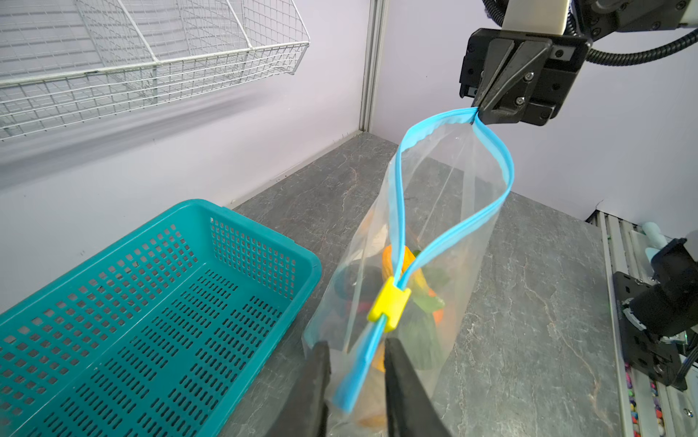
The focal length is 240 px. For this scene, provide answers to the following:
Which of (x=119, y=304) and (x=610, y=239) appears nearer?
(x=119, y=304)

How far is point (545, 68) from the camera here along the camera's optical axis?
0.226m

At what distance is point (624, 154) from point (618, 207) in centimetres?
13.2

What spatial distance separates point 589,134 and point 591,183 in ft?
0.401

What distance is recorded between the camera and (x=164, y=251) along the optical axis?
37.1 centimetres

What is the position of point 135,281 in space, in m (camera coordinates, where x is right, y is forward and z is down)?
(-0.306, 0.343, 0.087)

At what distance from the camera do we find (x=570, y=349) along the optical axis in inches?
14.97

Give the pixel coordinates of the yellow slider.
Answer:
(389, 303)

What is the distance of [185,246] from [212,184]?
16.8 cm

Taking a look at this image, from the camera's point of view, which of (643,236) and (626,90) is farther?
(643,236)

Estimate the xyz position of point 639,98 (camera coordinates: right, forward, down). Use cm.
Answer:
(60.0, 51.3, -22.9)

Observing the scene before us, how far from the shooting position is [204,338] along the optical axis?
1.141ft

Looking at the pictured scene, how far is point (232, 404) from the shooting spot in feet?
0.710

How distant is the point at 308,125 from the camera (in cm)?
69.0

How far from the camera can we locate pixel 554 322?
1.345ft

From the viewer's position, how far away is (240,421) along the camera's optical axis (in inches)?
11.39

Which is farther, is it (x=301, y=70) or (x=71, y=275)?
(x=301, y=70)

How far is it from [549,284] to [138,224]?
76.2 centimetres
